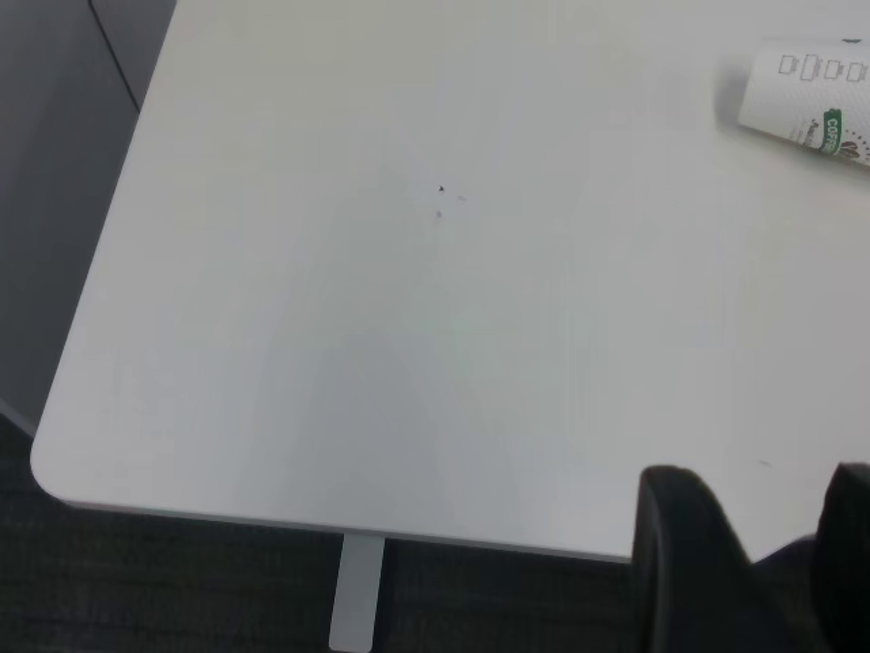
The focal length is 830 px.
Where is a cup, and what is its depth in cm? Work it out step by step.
Pixel: (816, 109)
Edge pixels: (803, 41), (803, 146)
Apparent size = 146 - 41 = 105 px
Real size ≈ 6.6 cm
Distance = focal length · real size / apparent size = 830 · 6.6 / 105 = 52.2 cm
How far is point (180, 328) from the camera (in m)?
0.506
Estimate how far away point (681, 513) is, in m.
0.107
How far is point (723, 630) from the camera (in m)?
0.083
